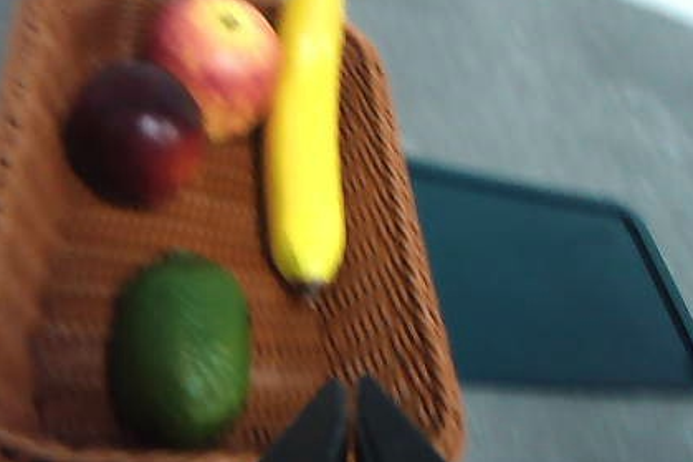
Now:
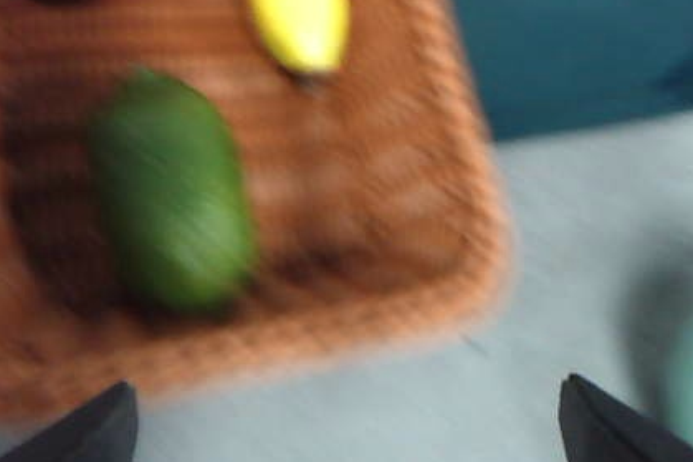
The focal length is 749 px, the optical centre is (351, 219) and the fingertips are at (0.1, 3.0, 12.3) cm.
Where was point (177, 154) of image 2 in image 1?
[207, 305]
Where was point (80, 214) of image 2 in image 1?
[89, 363]
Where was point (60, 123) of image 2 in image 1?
[95, 293]
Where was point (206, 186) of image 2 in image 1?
[224, 336]
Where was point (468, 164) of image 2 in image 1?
[432, 360]
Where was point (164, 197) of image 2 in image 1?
[190, 335]
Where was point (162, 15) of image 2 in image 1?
[198, 231]
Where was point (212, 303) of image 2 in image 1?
[205, 435]
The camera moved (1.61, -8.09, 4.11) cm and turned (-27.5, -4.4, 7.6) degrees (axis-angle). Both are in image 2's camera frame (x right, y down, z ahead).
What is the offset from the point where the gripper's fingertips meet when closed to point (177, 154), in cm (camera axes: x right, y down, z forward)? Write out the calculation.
Match in image 1: (207, 305)
Lens distortion: small
Without the rotation = (207, 305) rotated by (27.5, 4.4, -7.6) degrees = (248, -50)
Shift in y = -50 - 154 = -204 px
Pixels from centre = -50 - 219 = -269 px
Depth = (focal length × move down - pixels from centre × move ahead) / shift = (749 × (-8.09) - (-269) × 4.11) / (-204) = (-6059.41 - (-1105.59)) / (-204) = -4953.82 / (-204) = 24.3 cm
Right of the camera = (x - centre x) × depth / focal length = (177 - 351) × 24.3 / 749 = -5.6 cm
Down from the camera = (y - centre y) × depth / focal length = (154 - 219) × 24.3 / 749 = -2.1 cm
From the fingertips = (right, down, depth) - fingertips = (-5.6, -2.1, 24.3) - (0.1, 3.0, 12.3) = (-5.7, -5.1, 12.0) cm
Would closing now pinch that exact spot? no
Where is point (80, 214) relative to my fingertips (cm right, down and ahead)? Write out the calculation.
Match in image 1: (89, 363)
Lens distortion: small
Without the rotation = (89, 363) rotated by (27.5, 4.4, -7.6) degrees = (146, 28)
Shift in y = 28 - 214 = -186 px
Pixels from centre = 28 - 219 = -191 px
Depth = (focal length × move down - pixels from centre × move ahead) / shift = (749 × (-8.09) - (-191) × 4.11) / (-186) = (-6059.41 - (-785.01)) / (-186) = -5274.4 / (-186) = 28.4 cm
Right of the camera = (x - centre x) × depth / focal length = (80 - 351) × 28.4 / 749 = -10.3 cm
Down from the camera = (y - centre y) × depth / focal length = (214 - 219) × 28.4 / 749 = -0.2 cm
From the fingertips = (right, down, depth) - fingertips = (-10.3, -0.2, 28.4) - (0.1, 3.0, 12.3) = (-10.4, -3.2, 16.1) cm
Would closing now pinch that exact spot? no
